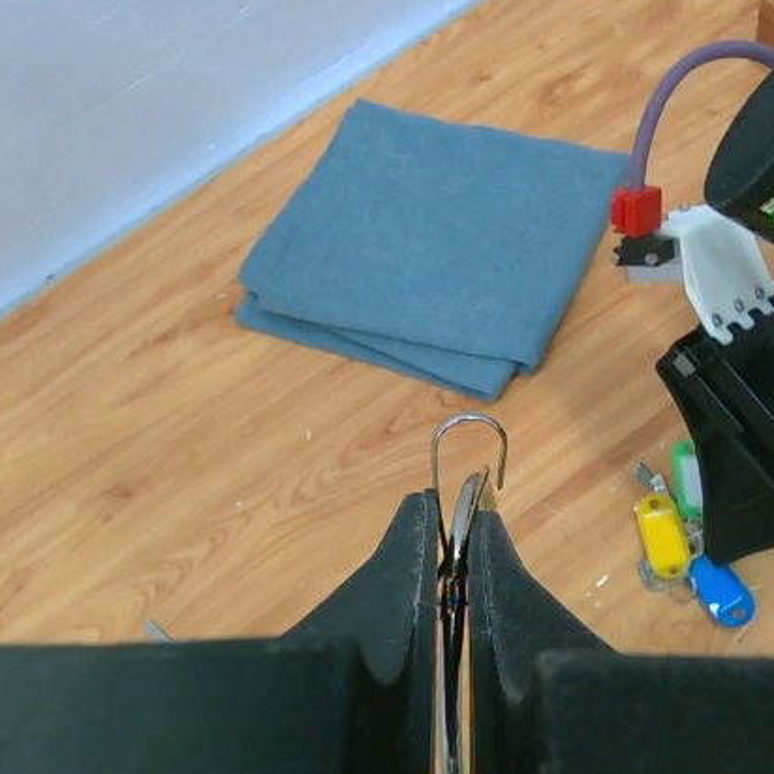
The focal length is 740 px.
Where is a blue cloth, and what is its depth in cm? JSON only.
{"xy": [429, 256], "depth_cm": 52.6}
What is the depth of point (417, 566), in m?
0.10
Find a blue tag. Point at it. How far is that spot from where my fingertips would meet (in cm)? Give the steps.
Where the fingertips would meet: at (455, 523), depth ≈ 14.9 cm
Blue tag: at (724, 594), depth ≈ 37.7 cm
Ahead = object depth - fingertip depth = 37.7 - 14.9 = 22.8 cm
Right of the fingertips ≈ 13.7 cm
Down from the fingertips ≈ 6.6 cm
Distance = sqrt(ahead^2 + right^2 + down^2) = sqrt(22.8^2 + 13.7^2 + 6.6^2) = 27.4 cm
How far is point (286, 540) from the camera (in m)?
0.47
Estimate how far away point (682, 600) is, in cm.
39.2
